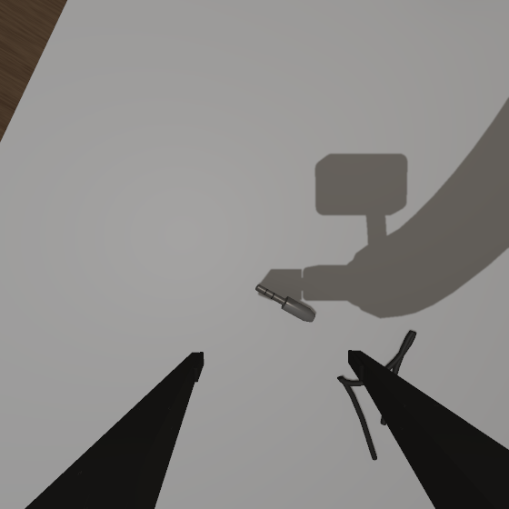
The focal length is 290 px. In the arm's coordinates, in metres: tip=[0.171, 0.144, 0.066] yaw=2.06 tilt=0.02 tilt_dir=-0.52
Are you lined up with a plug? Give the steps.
Plug: pixel (289, 304)
Where the gripper would land: (268, 297)
Error right in the picture ≈ 0.019 m
Error up in the picture ≈ -0.005 m
Picture right, in the arm's axes = (cos(yaw), sin(yaw)) = (cos(2.06), sin(2.06)) = (-0.470, 0.883)
Picture up, in the arm's axes = (-sin(yaw), cos(yaw)) = (-0.883, -0.470)
Move = error right × picture right + error up × picture up = 0.019 × (-0.470, 0.883) + (-0.005) × (-0.883, -0.470) = (-0.005, 0.019) m
Target = tip + move = (0.171, 0.144) + (-0.005, 0.019) = (0.166, 0.163) m
Length of the move = √((-0.005)² + 0.019²) = 0.01965 m
Lined up (within 0.02 m)? 0.01965 < 0.02, so yes
